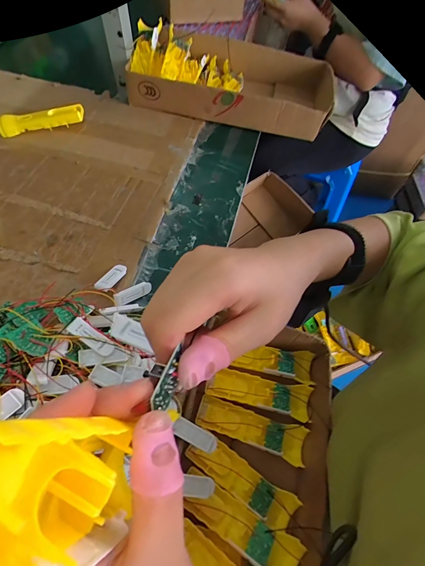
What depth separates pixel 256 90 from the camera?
2.454ft

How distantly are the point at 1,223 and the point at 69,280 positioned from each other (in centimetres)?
16.7

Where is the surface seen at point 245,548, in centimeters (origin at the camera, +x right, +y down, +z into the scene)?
(3.9, 31.7, 35.7)

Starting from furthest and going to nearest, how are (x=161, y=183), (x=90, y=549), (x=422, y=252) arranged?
(x=161, y=183) > (x=422, y=252) > (x=90, y=549)

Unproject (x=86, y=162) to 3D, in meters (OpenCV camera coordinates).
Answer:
(-0.238, -0.228, 0.566)

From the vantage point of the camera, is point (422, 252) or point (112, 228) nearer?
point (422, 252)

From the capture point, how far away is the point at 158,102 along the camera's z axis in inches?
25.15

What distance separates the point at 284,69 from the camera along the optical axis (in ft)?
2.28

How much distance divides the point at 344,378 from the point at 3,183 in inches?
43.16

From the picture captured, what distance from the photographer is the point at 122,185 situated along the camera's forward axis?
21.40 inches

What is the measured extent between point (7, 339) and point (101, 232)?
220 millimetres

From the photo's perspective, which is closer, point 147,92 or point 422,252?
point 422,252

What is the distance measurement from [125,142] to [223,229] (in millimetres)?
284

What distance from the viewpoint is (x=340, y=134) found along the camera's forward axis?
0.91 m

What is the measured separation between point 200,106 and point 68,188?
32.0 cm

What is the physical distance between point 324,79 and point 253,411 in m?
0.70

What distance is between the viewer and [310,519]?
0.38 m

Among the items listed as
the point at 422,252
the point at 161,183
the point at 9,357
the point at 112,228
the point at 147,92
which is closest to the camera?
the point at 422,252

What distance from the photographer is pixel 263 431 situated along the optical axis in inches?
16.54

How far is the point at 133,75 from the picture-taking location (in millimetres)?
613

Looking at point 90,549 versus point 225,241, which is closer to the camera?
point 90,549

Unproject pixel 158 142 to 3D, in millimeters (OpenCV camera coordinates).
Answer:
(-110, -284, 607)

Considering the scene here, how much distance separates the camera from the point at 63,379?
1.044ft
